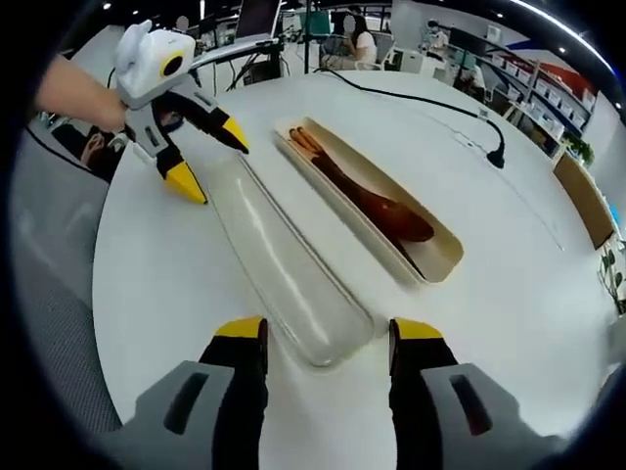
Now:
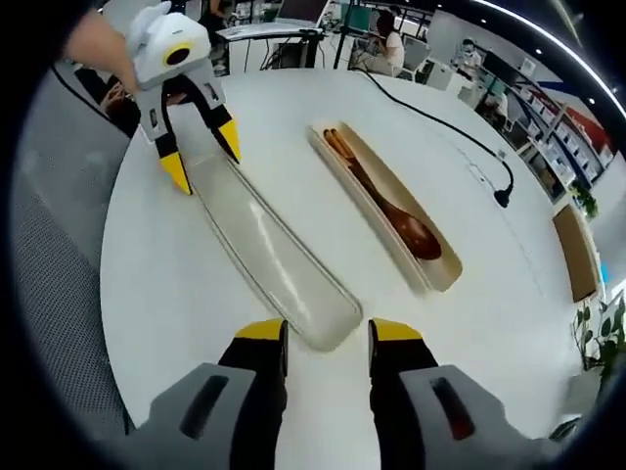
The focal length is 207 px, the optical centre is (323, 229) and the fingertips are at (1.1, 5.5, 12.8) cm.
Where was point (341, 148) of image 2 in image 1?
[308, 144]
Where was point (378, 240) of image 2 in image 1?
[353, 234]
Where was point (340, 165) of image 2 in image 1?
[306, 161]
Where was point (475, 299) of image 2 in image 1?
[482, 281]
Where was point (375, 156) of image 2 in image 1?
[344, 144]
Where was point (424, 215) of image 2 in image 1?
[406, 196]
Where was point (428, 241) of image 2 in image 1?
[414, 224]
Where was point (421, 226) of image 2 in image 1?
[402, 209]
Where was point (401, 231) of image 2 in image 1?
[379, 218]
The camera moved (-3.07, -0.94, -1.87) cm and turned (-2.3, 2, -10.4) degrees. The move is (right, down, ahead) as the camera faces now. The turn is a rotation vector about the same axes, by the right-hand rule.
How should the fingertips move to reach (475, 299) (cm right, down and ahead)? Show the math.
Same point in image 1: (482, 281)
Lens distortion: too large to triangulate
Depth by eye ~ 17.7 cm
Right of the camera ~ 17.1 cm
Down from the camera ~ 7.9 cm
From the fingertips = (right, down, depth) - fingertips = (17.1, 7.9, 17.7) - (1.1, 5.5, 12.8) = (16.0, 2.4, 4.9) cm
Would closing now pinch that exact spot? no
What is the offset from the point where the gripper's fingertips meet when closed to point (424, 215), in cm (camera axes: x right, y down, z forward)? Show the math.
Same point in image 1: (406, 196)
Lens distortion: too large to triangulate
Depth by eye ~ 18.9 cm
Right of the camera ~ 9.9 cm
Down from the camera ~ -1.3 cm
From the fingertips = (right, down, depth) - fingertips = (9.9, -1.3, 18.9) - (1.1, 5.5, 12.8) = (8.8, -6.8, 6.1) cm
Would closing now pinch that exact spot? no
